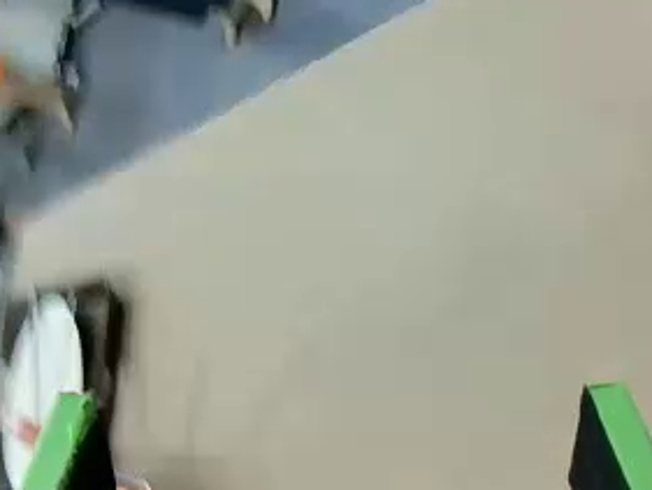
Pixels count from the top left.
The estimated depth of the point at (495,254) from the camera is 48.1 cm.
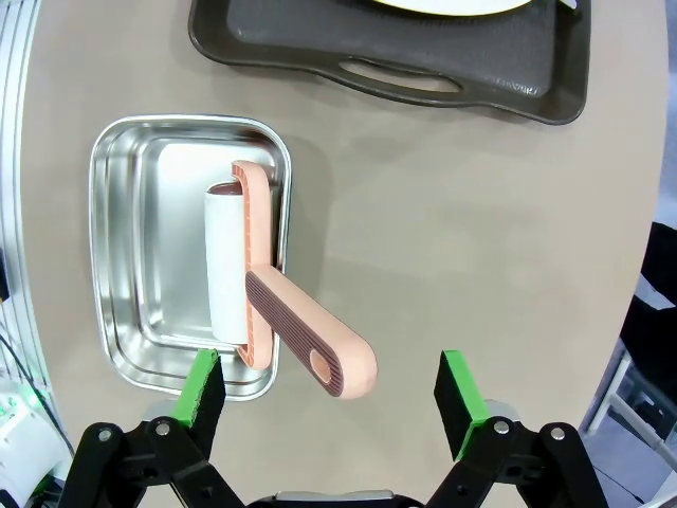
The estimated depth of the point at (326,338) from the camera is 14.1 cm.
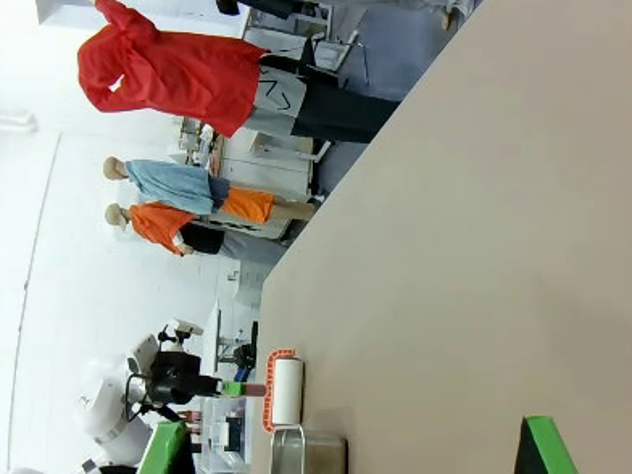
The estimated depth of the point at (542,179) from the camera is 36.7 cm.
